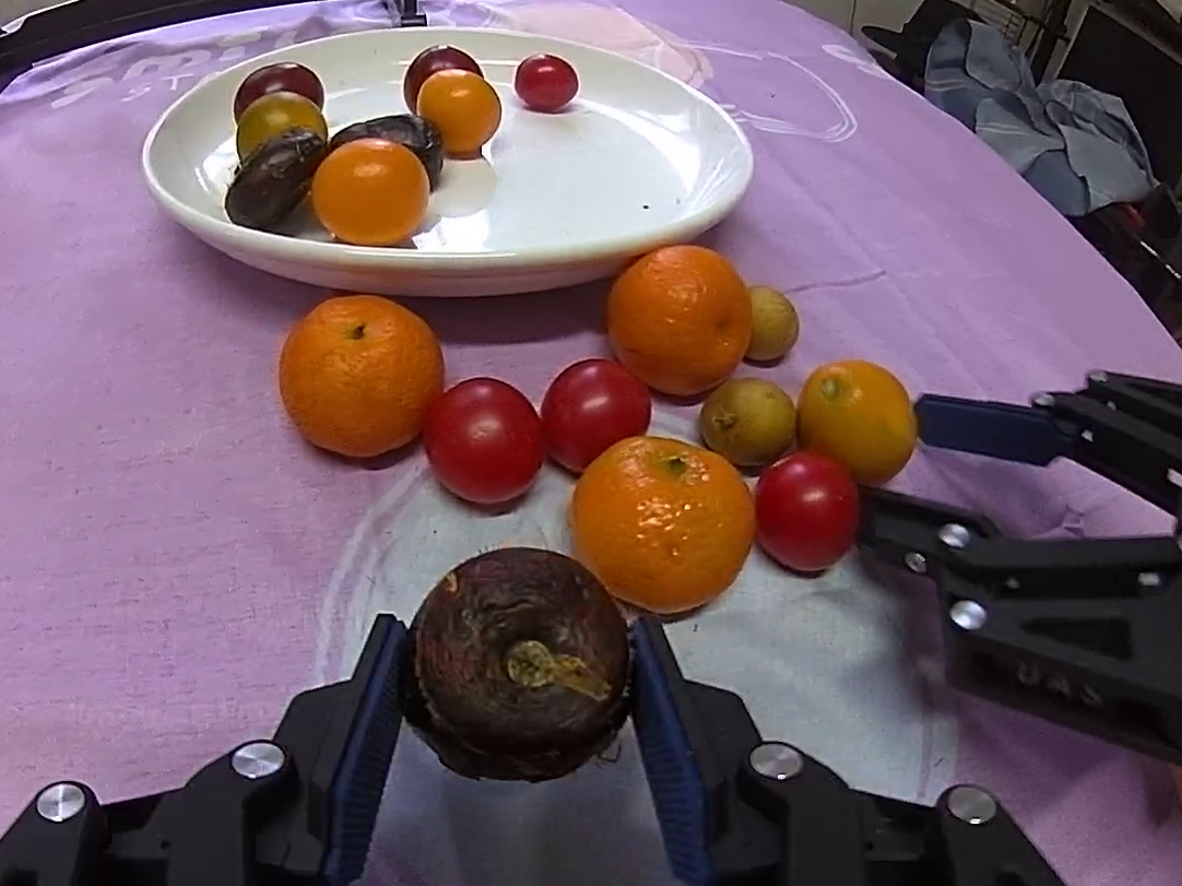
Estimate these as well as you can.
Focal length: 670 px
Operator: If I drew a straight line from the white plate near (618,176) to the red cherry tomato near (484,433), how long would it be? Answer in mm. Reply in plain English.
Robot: The red cherry tomato near (484,433) lies at a distance from the white plate near (618,176) of about 170 mm.
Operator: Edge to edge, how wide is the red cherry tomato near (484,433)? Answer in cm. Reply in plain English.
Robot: The real-world width of the red cherry tomato near (484,433) is close to 2.8 cm.
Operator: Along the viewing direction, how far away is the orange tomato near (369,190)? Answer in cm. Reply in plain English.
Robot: Looking through the camera, the orange tomato near (369,190) is about 19.5 cm away.
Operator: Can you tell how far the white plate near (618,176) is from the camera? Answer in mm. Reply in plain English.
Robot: The distance from the camera to the white plate near (618,176) is 270 mm.
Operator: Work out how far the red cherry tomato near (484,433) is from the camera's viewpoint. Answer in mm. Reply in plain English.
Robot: Looking through the camera, the red cherry tomato near (484,433) is about 160 mm away.
